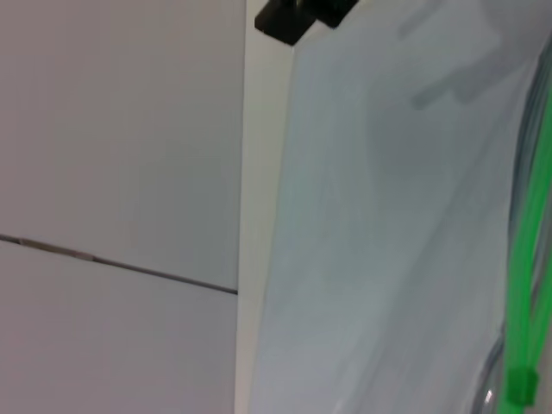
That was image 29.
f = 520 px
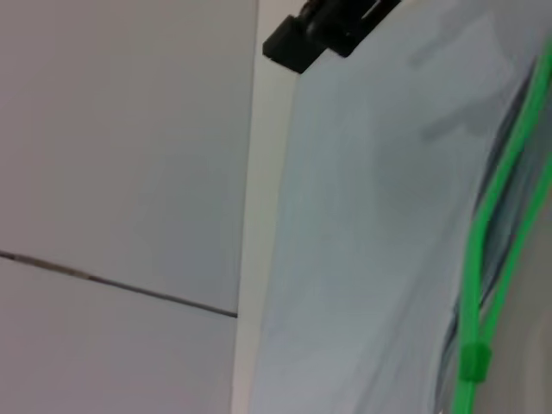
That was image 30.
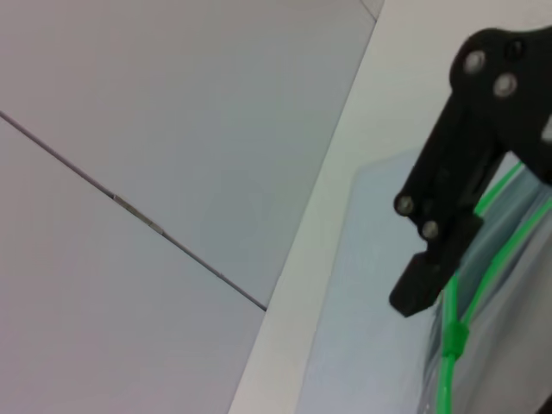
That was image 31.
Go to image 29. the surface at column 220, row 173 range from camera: 468 mm
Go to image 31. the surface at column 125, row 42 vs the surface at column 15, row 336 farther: the surface at column 125, row 42
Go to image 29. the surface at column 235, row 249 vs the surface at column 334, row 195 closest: the surface at column 334, row 195
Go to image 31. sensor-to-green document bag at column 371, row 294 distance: 402 mm
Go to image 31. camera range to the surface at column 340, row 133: 578 mm
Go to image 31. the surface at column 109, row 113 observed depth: 386 mm
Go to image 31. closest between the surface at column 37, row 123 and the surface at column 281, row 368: the surface at column 37, row 123
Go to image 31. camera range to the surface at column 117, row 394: 358 mm
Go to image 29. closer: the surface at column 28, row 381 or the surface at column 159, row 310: the surface at column 28, row 381
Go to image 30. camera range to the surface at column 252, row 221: 461 mm
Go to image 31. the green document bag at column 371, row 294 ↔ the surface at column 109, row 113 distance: 238 mm
